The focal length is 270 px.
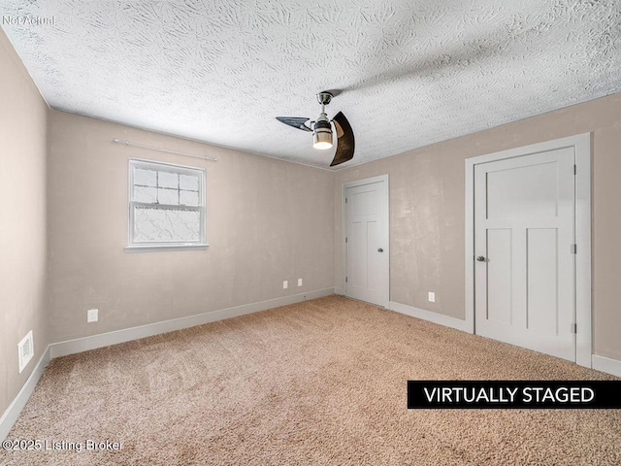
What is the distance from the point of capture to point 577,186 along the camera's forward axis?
2.44 metres

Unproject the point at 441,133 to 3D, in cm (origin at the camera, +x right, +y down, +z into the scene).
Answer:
(156, -118, 321)

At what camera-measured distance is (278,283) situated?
427cm

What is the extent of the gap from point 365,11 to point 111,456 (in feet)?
8.95

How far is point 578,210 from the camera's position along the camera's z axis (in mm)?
2439

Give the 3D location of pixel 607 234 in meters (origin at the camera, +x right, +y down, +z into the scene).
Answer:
(2.52, 0.01, 2.30)

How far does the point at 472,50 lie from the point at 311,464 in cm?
260

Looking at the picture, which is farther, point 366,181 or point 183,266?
point 366,181

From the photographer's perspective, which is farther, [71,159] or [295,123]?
[71,159]

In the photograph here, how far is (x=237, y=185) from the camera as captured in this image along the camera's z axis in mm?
3828

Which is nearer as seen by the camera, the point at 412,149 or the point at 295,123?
the point at 295,123

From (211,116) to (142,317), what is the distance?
2331mm

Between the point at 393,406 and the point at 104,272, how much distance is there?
299cm

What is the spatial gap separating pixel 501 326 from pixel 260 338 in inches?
104

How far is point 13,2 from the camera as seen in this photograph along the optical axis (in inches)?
53.9

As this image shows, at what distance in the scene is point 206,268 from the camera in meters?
3.55

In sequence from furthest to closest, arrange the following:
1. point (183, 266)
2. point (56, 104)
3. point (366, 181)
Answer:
point (366, 181) > point (183, 266) > point (56, 104)

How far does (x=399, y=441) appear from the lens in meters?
1.56

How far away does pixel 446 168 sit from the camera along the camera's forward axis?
3.43 meters

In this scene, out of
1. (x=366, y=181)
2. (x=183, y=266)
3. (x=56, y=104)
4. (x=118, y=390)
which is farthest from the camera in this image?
(x=366, y=181)

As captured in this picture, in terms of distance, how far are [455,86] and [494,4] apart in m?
0.84

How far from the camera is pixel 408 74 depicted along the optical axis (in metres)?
2.00

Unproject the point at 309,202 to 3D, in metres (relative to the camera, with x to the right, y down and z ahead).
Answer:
(-0.02, -0.52, 4.65)
